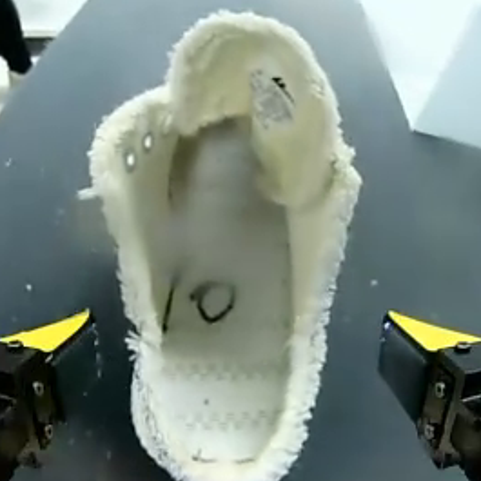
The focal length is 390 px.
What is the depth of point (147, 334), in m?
0.128
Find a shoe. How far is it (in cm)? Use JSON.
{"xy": [227, 182], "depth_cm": 24.9}
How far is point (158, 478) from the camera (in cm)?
13.3
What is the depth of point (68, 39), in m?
0.357
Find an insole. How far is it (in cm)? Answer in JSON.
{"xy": [227, 314], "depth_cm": 18.5}
